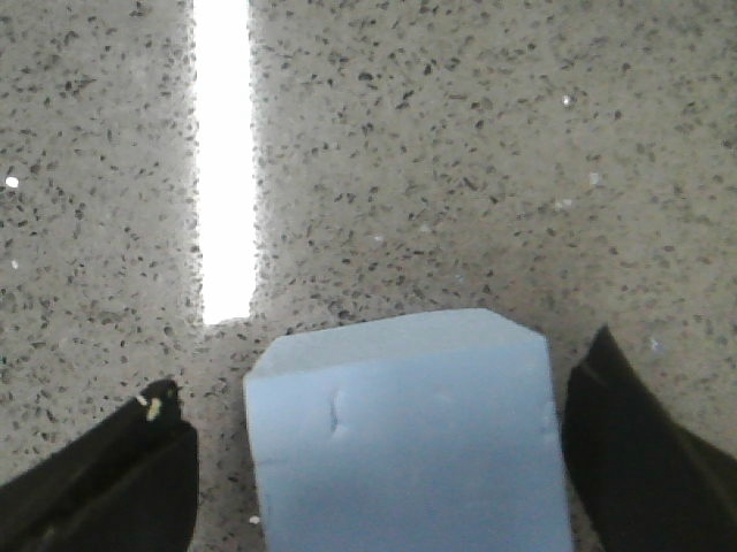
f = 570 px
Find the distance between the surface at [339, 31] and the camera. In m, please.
0.162 m
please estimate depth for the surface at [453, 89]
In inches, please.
6.5 in
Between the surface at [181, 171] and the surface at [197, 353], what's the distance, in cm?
5.2 cm
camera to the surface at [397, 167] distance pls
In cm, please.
16.5 cm
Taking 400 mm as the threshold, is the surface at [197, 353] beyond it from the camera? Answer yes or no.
no
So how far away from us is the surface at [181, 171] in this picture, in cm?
16.1 cm
